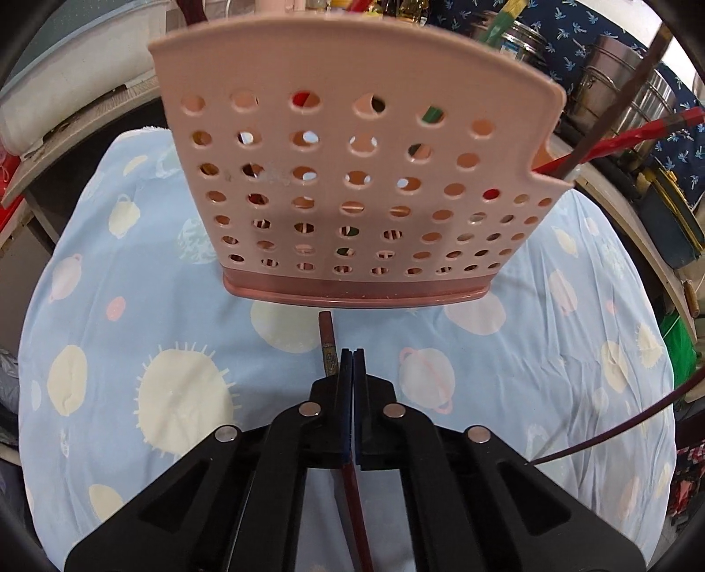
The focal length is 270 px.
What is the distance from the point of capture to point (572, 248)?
0.745 feet

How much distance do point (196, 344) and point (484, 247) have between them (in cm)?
17.0

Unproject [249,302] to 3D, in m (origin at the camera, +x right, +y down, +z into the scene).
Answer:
(-0.063, 0.010, 0.156)

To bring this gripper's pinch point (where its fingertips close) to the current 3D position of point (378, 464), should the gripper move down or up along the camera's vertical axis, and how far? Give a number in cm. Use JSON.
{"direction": "down", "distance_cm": 1.8}

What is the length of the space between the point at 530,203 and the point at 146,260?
0.245m

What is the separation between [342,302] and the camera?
0.523ft

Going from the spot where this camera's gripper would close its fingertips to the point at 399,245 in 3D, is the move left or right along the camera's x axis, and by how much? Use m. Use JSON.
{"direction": "right", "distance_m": 0.022}

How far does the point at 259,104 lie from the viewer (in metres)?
0.064

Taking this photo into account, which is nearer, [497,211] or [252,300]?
[497,211]

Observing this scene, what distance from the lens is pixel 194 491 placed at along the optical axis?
0.047m

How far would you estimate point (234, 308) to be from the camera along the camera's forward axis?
0.502ft

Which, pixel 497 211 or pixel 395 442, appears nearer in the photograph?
pixel 395 442

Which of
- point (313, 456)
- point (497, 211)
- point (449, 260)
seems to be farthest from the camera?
point (449, 260)

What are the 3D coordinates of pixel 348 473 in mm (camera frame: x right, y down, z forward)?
(-2, 92, 110)

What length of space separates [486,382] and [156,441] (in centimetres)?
19.8

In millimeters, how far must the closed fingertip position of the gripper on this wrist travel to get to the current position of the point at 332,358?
18

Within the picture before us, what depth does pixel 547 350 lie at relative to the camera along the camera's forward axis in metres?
0.161

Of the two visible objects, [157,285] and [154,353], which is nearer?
[154,353]

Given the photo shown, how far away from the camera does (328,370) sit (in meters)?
0.140

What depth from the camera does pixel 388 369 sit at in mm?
145

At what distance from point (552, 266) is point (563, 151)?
396 millimetres

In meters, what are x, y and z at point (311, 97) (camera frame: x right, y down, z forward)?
(-0.013, -0.056, 0.066)

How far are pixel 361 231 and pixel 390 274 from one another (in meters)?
0.037

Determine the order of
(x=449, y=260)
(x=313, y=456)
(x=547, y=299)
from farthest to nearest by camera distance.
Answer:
(x=547, y=299)
(x=449, y=260)
(x=313, y=456)

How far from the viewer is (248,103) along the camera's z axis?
6.4 centimetres

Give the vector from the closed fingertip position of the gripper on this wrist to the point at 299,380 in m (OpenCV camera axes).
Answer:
(-0.028, 0.016, 0.006)

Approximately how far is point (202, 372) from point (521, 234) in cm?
19.3
